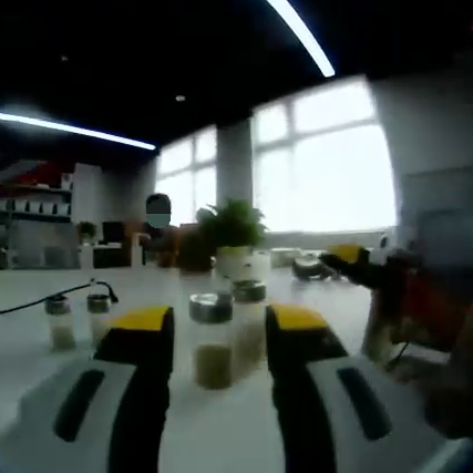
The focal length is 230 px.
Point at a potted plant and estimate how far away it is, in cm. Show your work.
Pixel: (230, 225)
Edges: (210, 249), (263, 226)
Apparent size = sqrt((263 - 210)**2 + (249 - 226)**2) = 58 px
Real size ~ 29.6 cm
Distance = focal length * real size / apparent size = 230 * 29.6 / 58 = 117.4 cm
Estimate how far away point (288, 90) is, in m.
2.76
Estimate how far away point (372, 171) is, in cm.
203.2
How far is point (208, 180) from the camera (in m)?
3.68
